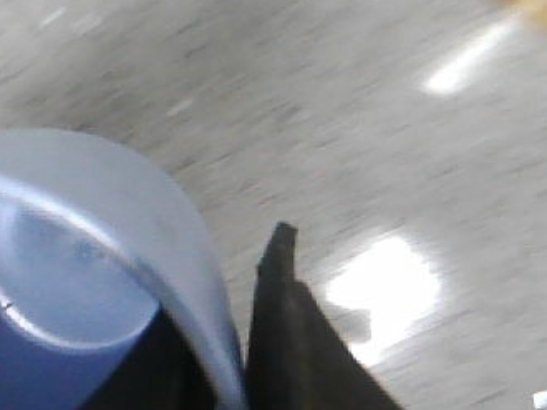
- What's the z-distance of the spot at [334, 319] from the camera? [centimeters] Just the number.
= 25.6
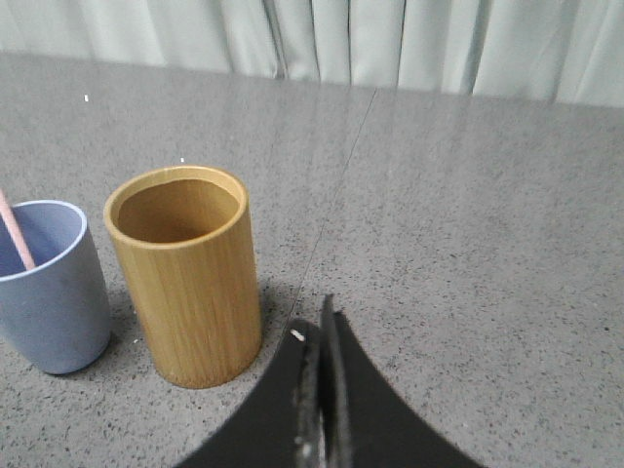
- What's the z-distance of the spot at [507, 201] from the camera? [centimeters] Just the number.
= 49.7
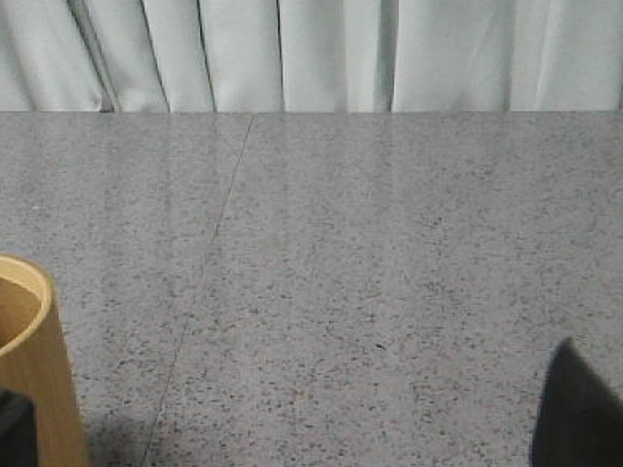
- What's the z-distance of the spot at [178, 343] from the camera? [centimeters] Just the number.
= 48.4
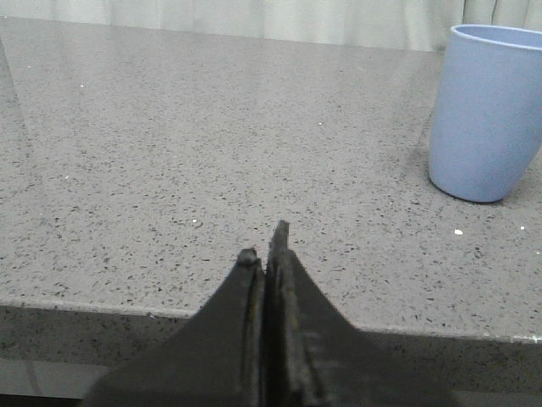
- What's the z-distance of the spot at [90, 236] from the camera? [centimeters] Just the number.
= 22.6
